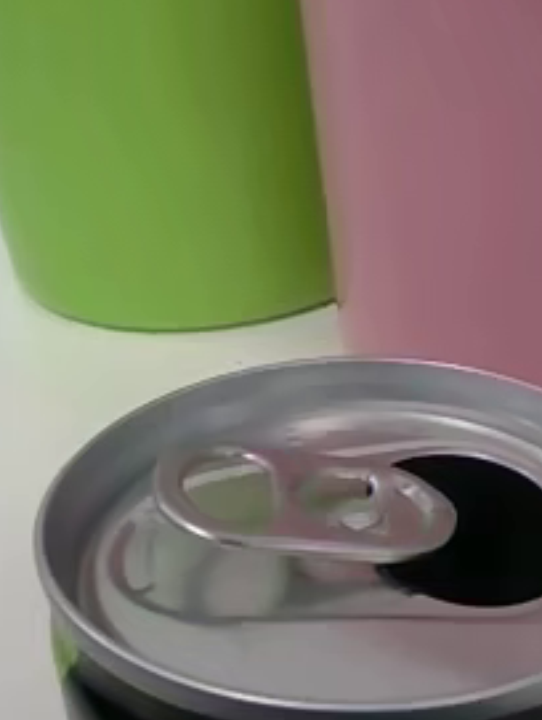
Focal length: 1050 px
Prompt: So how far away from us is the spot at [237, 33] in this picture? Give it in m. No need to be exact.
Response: The camera sees the spot at [237, 33] at a depth of 0.29 metres.

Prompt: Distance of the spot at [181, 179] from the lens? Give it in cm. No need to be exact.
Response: Seen from the camera, the spot at [181, 179] lies at a depth of 31 centimetres.

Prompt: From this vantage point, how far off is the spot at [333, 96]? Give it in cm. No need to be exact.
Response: Measured from the camera, the spot at [333, 96] is 22 centimetres away.

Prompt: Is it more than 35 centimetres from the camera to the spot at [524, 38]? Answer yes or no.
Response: No

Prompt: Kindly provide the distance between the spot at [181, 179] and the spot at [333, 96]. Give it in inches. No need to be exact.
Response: The spot at [333, 96] lies at a distance from the spot at [181, 179] of about 4 inches.

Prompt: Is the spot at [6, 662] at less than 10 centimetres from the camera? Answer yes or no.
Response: No

